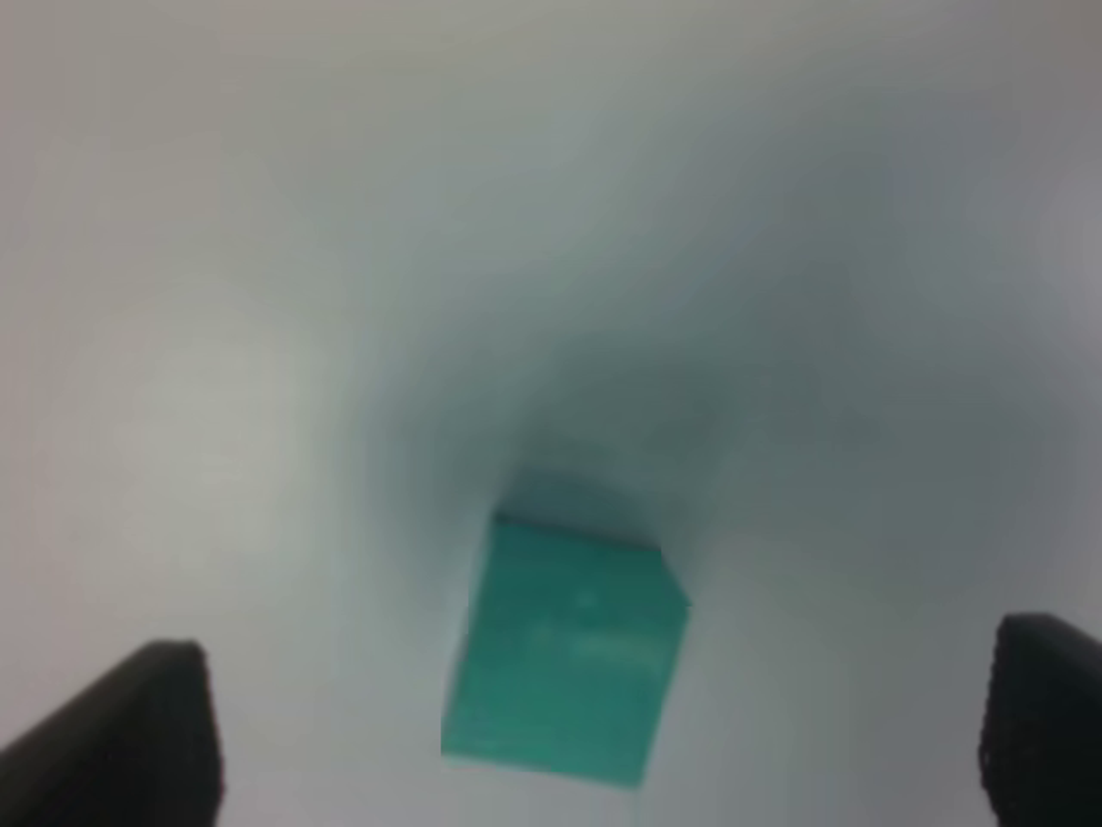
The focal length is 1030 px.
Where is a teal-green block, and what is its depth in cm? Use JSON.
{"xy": [569, 662], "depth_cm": 20.2}
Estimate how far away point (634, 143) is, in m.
0.231
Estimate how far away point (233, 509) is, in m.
0.233
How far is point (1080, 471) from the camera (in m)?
0.249
